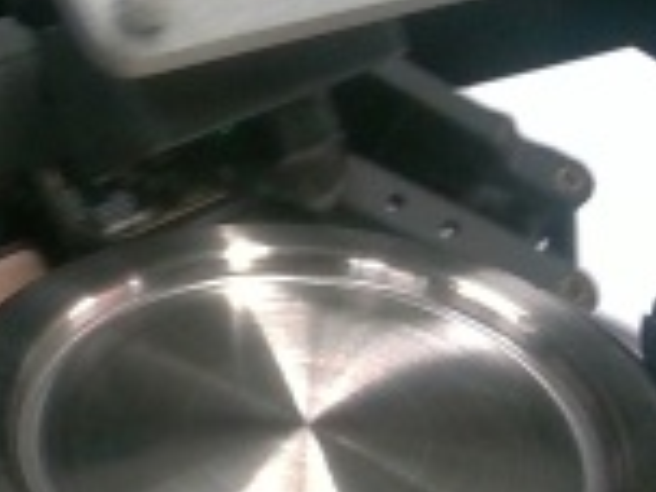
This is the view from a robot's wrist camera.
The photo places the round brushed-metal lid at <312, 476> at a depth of 7.8 cm.
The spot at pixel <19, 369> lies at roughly 8.2 cm from the camera.
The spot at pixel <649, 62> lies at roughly 62.4 cm from the camera.
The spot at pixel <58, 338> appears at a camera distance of 8.6 cm.
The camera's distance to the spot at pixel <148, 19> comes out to 8.9 cm.
